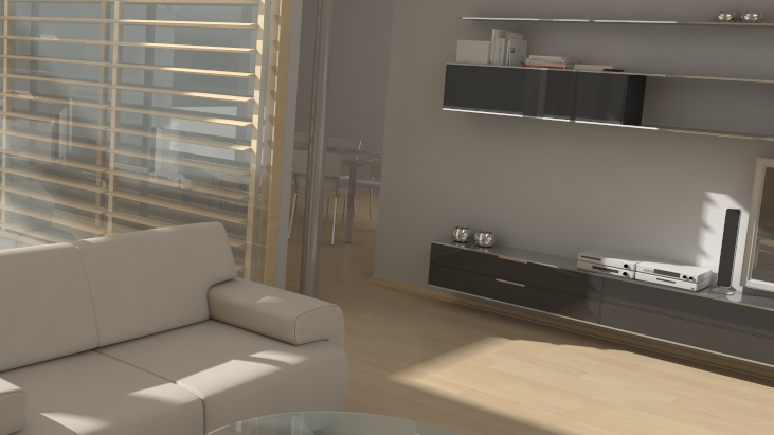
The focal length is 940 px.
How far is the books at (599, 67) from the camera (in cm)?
565.3
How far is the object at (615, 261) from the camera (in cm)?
570.1
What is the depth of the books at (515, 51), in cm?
602.8
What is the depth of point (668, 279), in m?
5.458
